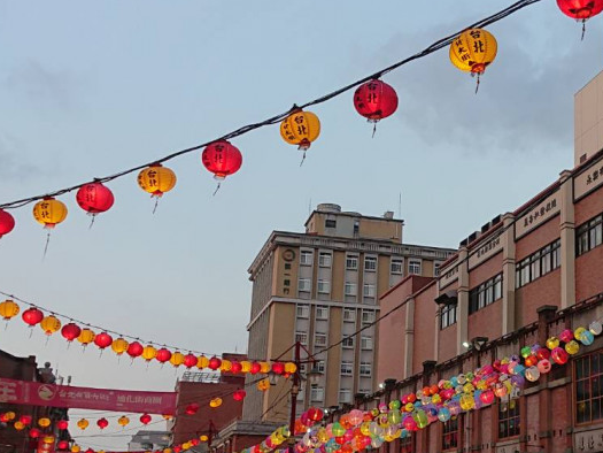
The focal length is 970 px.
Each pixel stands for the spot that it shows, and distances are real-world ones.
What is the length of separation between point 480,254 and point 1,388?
2166cm

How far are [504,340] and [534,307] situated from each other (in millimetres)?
3976

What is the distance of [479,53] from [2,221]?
1016 centimetres

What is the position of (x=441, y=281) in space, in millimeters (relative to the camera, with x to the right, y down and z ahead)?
(7227, 2812, 49577)

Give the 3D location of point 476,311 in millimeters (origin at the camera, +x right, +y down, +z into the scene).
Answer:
(8106, 3925, 44456)

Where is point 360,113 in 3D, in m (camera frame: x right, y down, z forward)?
(0.82, -1.55, 13.40)

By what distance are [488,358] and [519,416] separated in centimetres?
419

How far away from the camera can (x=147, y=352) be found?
29.7 metres

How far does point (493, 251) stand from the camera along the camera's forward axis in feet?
141

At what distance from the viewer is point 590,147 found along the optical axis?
4680 centimetres

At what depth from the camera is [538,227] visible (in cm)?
3925

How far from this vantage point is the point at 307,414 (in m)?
48.7

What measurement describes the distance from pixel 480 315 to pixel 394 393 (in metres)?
7.47

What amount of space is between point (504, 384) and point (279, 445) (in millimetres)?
22351

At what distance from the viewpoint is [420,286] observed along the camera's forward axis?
53631mm

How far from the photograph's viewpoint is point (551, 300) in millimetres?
36482

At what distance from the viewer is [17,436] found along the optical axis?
78.0 m

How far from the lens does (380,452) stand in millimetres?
48699
